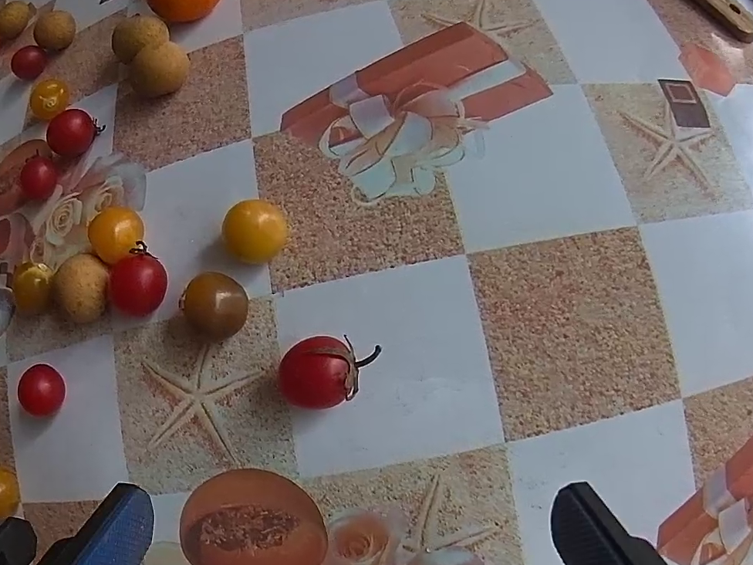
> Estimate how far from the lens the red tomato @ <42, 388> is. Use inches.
I'd say 6.0 in.
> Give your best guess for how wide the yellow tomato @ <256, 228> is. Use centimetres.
The yellow tomato @ <256, 228>: about 2.2 cm.
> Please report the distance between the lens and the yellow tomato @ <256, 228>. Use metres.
Estimated at 0.145 m.
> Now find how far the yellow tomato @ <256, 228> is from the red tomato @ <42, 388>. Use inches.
Best guess: 4.0 in.
